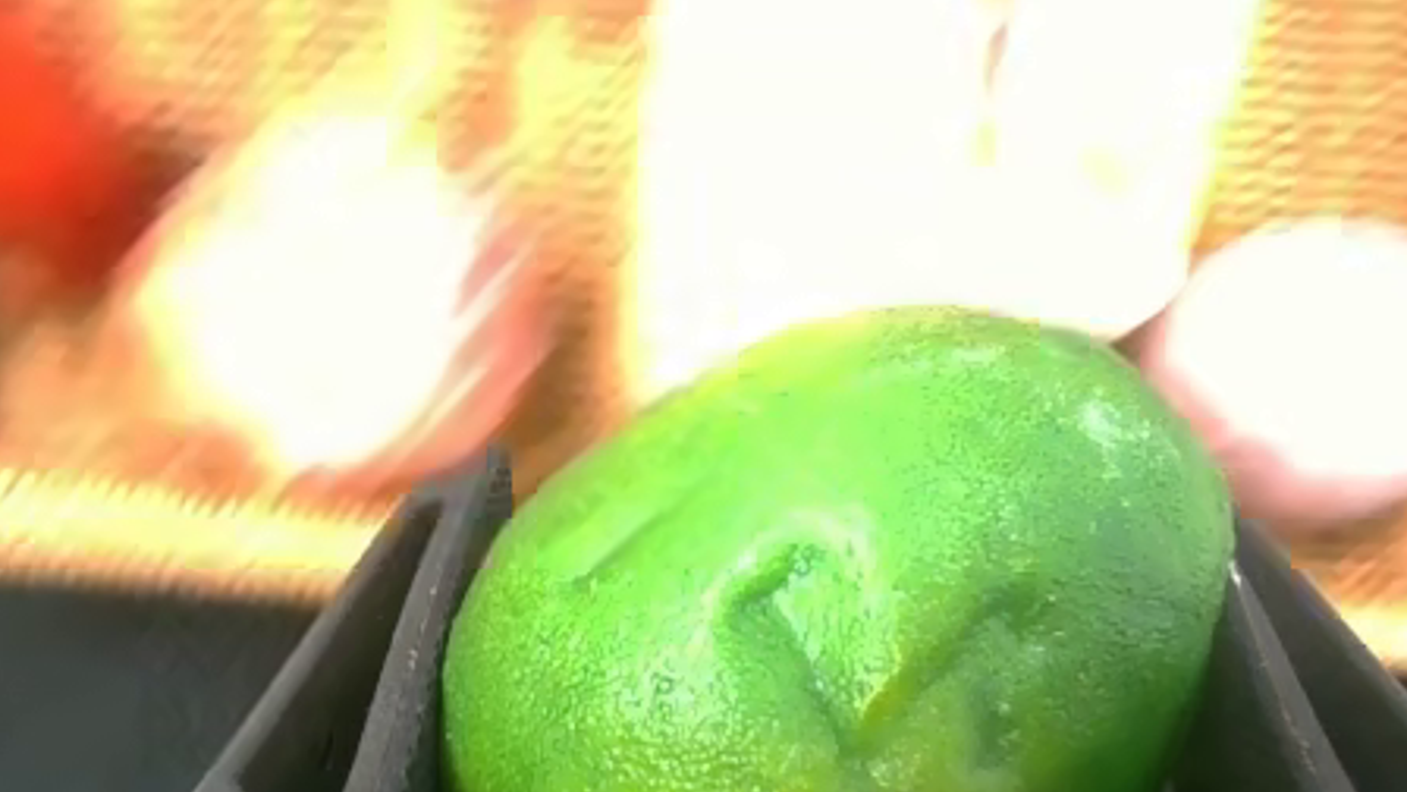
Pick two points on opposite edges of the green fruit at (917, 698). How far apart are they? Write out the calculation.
Actual span ≈ 6.5 cm
Opposite edges: (487, 563), (1164, 776)
Span in the image = √((1164 - 487)² + (776 - 563)²) = 710 px
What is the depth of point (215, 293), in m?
0.168
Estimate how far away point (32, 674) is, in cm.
22.6
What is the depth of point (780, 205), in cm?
19.6
